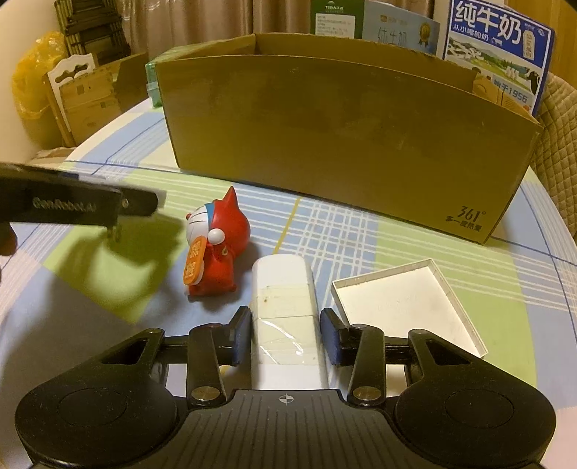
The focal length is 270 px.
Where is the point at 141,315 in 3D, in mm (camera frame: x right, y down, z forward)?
(-101, 54, 165)

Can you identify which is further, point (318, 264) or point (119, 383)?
point (318, 264)

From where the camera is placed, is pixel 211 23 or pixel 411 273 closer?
pixel 411 273

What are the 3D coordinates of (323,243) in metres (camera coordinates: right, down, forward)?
(0.028, 0.007, 0.215)

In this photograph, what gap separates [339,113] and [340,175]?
0.056 meters

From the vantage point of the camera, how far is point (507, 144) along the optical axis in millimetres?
145

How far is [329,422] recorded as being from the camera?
47 mm

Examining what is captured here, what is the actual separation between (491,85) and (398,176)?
0.189 m

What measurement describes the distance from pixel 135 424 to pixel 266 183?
0.782 feet

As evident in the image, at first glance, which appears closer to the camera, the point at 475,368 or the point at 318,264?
the point at 475,368

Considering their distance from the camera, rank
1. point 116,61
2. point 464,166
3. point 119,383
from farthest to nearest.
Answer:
1. point 116,61
2. point 464,166
3. point 119,383

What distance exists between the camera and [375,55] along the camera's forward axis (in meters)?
0.302

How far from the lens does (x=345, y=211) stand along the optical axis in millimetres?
242

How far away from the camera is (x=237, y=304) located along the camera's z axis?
174 millimetres

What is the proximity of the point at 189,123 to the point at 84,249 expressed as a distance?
156 mm

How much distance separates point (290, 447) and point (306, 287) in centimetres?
10.9

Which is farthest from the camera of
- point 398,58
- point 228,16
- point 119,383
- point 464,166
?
point 228,16

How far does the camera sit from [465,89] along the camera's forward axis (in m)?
0.277

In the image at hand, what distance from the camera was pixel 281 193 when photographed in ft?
0.856

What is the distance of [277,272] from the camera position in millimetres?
160

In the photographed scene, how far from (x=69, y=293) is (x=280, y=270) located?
0.179 meters

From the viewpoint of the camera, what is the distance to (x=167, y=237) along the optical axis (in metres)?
0.218

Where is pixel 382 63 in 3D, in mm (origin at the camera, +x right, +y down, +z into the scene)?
(127, -233, 306)
